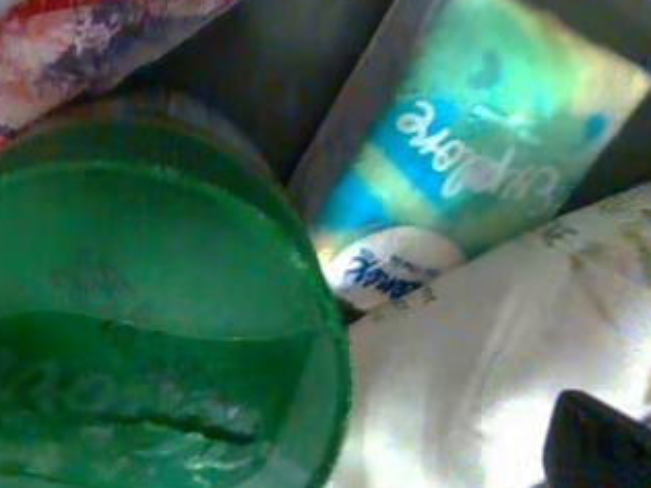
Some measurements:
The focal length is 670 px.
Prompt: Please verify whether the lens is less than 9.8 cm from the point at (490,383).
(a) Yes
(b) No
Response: (b) No

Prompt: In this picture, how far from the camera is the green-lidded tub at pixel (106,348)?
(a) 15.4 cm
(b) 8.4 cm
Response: (b) 8.4 cm

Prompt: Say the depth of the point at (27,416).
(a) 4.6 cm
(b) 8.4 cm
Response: (b) 8.4 cm

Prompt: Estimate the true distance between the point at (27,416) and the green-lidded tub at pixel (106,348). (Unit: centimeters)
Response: 1.4 cm

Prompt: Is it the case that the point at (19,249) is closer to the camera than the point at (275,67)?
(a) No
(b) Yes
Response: (b) Yes

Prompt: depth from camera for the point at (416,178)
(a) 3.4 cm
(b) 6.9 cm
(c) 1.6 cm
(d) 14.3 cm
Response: (d) 14.3 cm

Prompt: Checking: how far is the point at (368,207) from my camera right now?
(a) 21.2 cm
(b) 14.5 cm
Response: (b) 14.5 cm

